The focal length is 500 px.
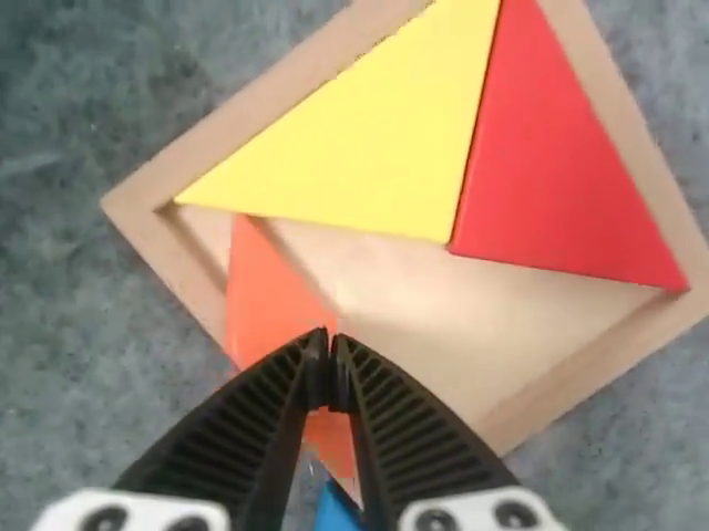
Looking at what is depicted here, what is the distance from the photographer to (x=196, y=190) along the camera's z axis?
0.123m

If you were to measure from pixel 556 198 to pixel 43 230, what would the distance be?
0.132m

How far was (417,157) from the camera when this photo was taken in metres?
0.126

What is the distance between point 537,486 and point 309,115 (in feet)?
0.435

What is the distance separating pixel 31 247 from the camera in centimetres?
13.0

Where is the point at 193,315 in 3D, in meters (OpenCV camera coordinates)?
(-0.040, 0.014, 0.130)

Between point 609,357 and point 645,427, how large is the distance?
36mm

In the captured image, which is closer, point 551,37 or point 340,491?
point 551,37

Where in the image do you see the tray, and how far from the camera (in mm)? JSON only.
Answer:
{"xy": [139, 206], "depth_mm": 123}

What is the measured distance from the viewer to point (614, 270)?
0.137 meters

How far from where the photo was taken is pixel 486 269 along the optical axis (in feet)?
0.463

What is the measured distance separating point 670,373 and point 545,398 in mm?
45

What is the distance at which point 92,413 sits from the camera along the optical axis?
0.140m

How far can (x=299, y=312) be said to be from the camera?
13.5 cm

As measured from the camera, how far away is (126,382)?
0.458ft

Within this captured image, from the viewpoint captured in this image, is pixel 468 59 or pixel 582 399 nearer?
pixel 468 59

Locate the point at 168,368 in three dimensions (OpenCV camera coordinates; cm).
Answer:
(-5.0, 3.0, 14.0)
